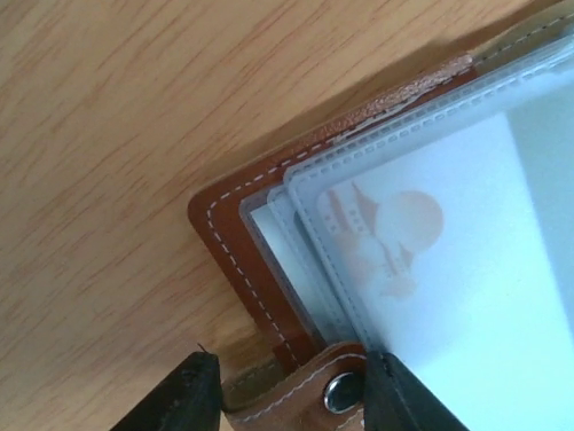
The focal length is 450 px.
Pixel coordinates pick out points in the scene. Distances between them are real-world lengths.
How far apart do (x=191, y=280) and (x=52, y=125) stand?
0.040 meters

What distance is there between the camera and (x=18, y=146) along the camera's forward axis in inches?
3.25

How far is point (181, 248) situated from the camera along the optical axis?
91 millimetres

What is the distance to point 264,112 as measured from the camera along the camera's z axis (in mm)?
82

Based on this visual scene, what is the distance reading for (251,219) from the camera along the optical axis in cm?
8.5

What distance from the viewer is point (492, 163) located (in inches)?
3.10

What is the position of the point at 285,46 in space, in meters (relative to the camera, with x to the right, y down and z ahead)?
(0.000, -0.029, 0.078)

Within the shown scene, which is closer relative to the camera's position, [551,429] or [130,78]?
[130,78]

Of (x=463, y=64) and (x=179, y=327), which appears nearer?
(x=463, y=64)

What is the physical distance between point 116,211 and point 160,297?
21 millimetres

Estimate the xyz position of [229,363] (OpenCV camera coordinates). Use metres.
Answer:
(-0.013, 0.034, 0.101)

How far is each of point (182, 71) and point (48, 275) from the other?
5.0cm

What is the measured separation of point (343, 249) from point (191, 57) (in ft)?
0.144

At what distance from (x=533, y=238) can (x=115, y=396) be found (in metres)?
0.096

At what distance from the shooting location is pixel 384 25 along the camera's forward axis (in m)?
0.078

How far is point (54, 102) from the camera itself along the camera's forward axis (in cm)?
8.0

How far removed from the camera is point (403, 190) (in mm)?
81

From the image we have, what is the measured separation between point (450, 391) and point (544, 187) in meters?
0.047

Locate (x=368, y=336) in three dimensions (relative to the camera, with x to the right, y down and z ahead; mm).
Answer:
(17, 25, 91)

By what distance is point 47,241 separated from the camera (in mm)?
89

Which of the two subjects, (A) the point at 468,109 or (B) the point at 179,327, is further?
(B) the point at 179,327
